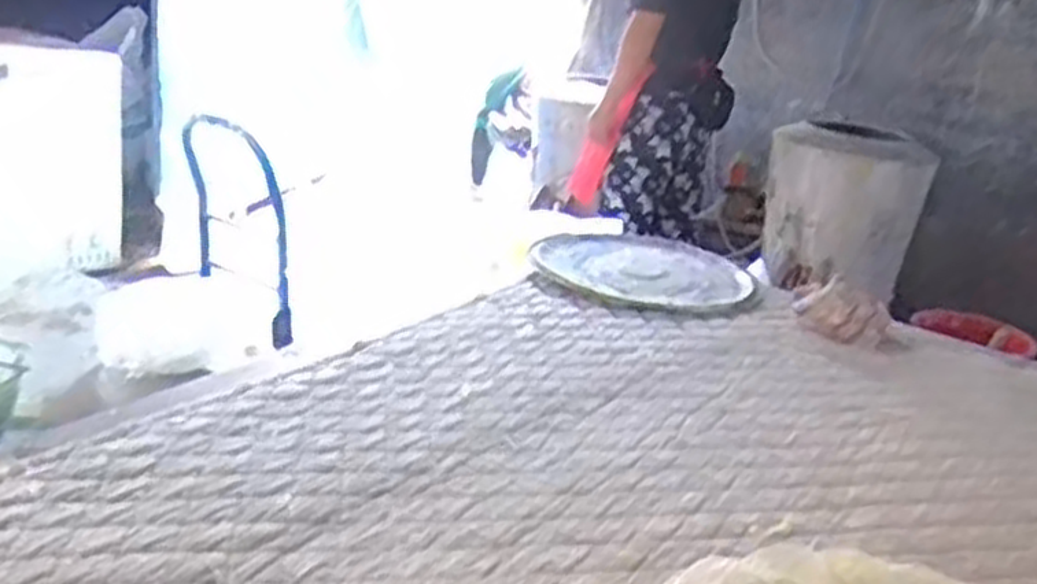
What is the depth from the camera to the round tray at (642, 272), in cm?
163.9
